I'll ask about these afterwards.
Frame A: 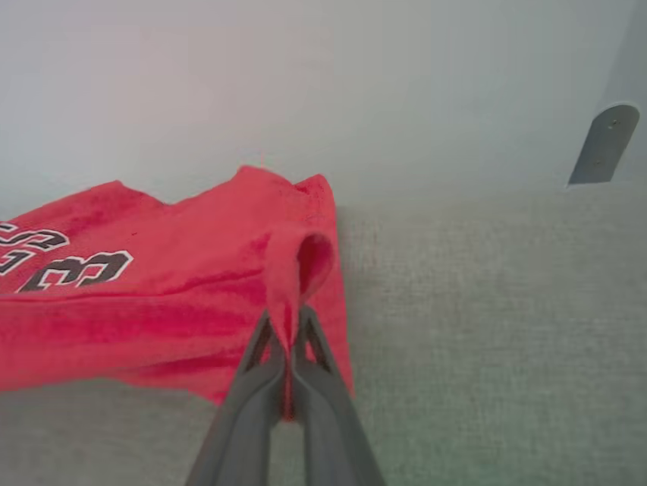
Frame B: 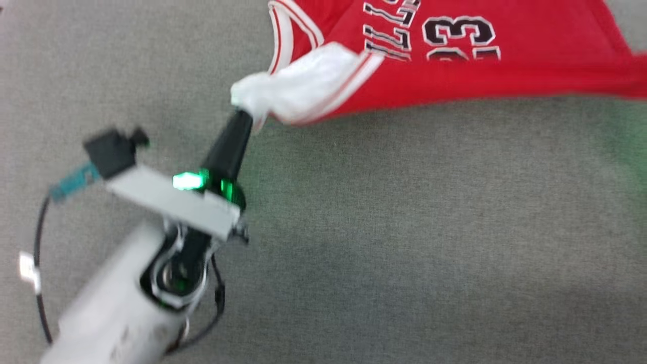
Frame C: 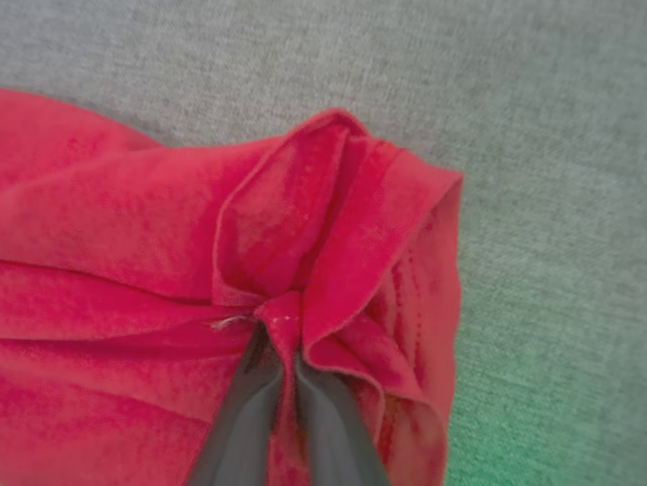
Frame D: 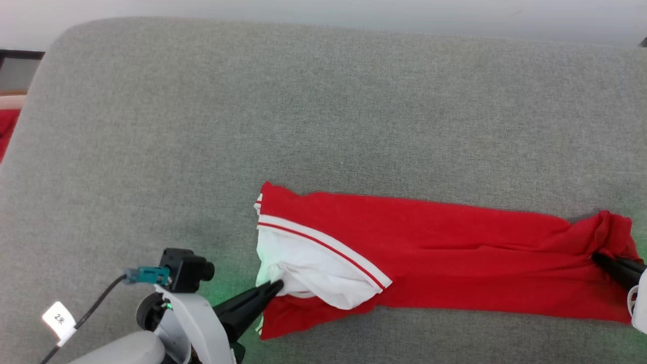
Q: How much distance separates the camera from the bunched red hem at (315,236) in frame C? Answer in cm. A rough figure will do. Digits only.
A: 9
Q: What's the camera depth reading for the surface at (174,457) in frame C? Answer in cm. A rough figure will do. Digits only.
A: 9
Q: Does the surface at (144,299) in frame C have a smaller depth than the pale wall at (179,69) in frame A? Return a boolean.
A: true
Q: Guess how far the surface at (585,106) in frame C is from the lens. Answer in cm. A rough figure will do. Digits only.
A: 10
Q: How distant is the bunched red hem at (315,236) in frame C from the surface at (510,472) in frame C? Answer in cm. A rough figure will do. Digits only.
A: 7
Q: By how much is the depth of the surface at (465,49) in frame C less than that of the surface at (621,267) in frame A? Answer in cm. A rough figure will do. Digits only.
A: 9
